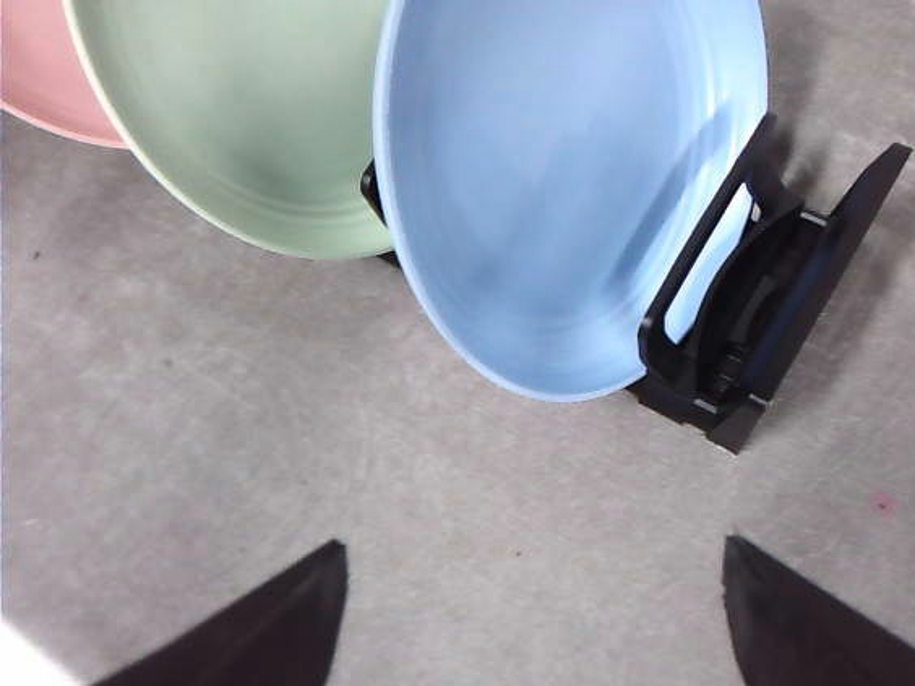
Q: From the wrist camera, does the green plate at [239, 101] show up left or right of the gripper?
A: left
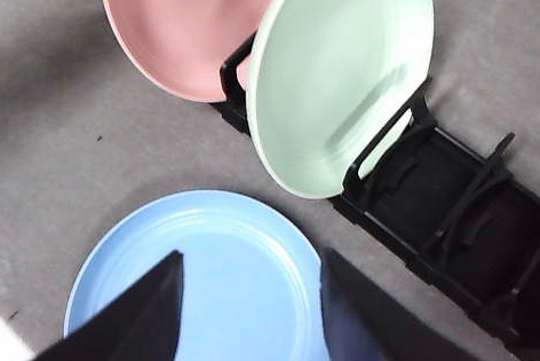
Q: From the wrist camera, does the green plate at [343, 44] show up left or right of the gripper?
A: right
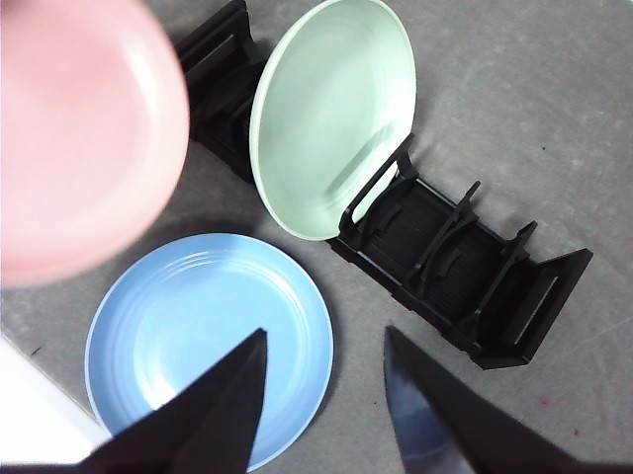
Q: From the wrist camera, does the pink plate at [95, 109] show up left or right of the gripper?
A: left
